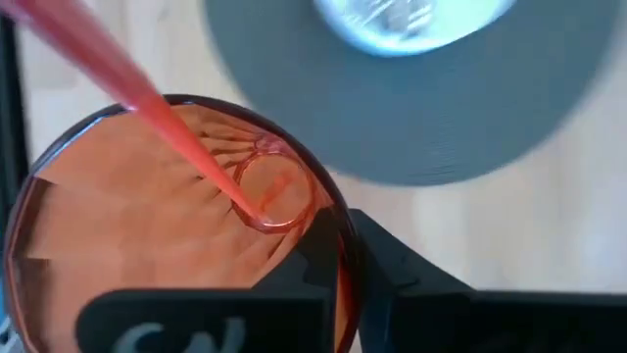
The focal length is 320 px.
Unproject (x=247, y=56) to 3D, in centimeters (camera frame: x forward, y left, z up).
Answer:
(31.6, 6.4, 11.7)

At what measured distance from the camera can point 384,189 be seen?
298 millimetres

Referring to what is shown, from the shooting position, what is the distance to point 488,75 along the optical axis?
297mm

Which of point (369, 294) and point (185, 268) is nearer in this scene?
point (369, 294)

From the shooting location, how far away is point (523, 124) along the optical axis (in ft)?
0.95

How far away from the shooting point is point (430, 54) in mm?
301

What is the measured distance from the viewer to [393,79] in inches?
11.91

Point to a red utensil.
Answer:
(186, 147)

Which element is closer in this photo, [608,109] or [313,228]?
[313,228]

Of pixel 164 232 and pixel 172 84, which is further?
pixel 172 84

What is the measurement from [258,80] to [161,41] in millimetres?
111

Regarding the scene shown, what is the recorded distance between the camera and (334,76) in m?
0.31

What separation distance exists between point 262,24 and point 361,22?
0.349 ft

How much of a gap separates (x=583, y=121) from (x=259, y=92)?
30.6 centimetres

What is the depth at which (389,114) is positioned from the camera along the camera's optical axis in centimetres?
30.1

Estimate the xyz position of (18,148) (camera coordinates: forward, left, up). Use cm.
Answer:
(31.0, 29.1, 2.4)

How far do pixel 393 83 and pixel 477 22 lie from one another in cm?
8.7

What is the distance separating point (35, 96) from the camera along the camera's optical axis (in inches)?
12.38
